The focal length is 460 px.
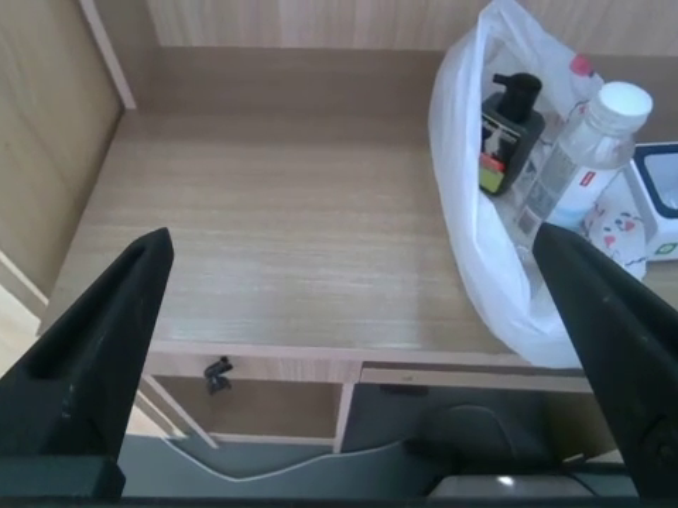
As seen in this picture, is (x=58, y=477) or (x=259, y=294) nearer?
(x=58, y=477)

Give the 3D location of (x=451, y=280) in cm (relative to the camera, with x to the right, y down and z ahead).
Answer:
(10.9, 2.6, 47.1)

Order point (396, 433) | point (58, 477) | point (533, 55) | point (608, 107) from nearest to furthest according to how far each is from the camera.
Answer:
point (58, 477)
point (608, 107)
point (533, 55)
point (396, 433)

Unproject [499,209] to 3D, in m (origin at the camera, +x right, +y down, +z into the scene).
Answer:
(0.174, -0.048, 0.527)

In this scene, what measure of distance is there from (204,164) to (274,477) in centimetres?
73.0

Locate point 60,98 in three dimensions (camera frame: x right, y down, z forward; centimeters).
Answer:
(-29.0, -16.2, 46.4)

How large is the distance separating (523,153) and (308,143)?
9.40 inches

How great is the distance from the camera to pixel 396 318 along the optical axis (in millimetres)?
443

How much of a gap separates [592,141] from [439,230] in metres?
0.175

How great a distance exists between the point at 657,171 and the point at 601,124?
182mm

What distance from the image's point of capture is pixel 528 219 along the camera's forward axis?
45.2 centimetres

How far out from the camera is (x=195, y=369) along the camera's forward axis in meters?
0.506

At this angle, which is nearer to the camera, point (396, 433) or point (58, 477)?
point (58, 477)

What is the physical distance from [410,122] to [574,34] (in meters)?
0.280

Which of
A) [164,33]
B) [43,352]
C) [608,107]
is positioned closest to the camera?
[43,352]

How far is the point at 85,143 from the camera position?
51.5 centimetres

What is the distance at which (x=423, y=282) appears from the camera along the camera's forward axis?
46.7 centimetres

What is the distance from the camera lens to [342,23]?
0.640 m

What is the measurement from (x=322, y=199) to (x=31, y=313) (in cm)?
32.6

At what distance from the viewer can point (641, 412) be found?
3.58 inches

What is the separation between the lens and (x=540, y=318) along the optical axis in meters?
0.355

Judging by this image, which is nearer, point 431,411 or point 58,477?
point 58,477

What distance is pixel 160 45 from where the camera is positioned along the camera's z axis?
65.3cm
